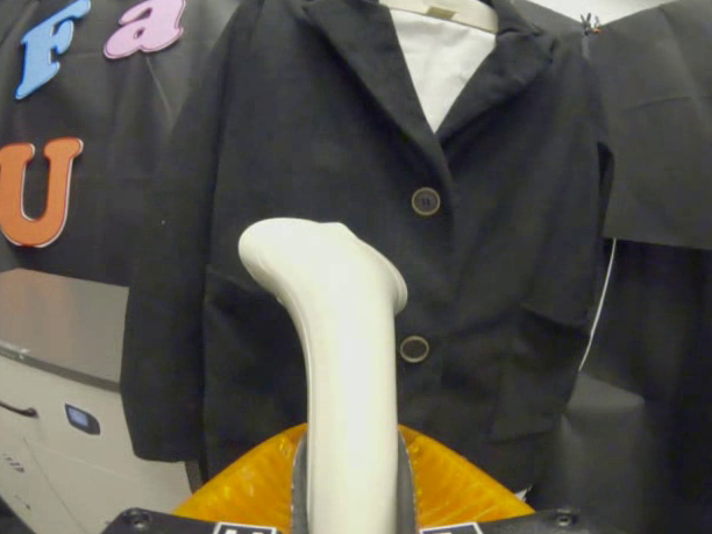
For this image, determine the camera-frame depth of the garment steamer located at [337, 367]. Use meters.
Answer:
It's 0.115 m away.
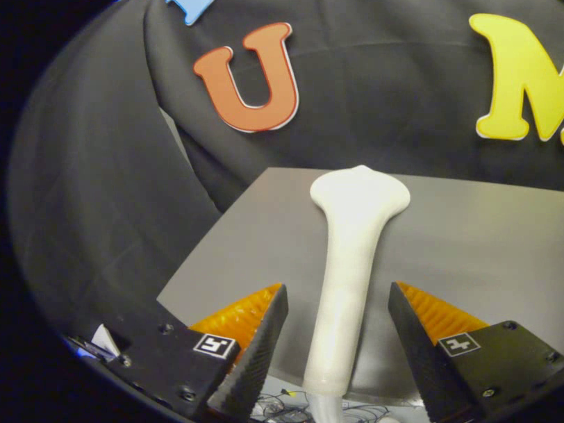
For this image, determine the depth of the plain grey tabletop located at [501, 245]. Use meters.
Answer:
It's 0.109 m away.
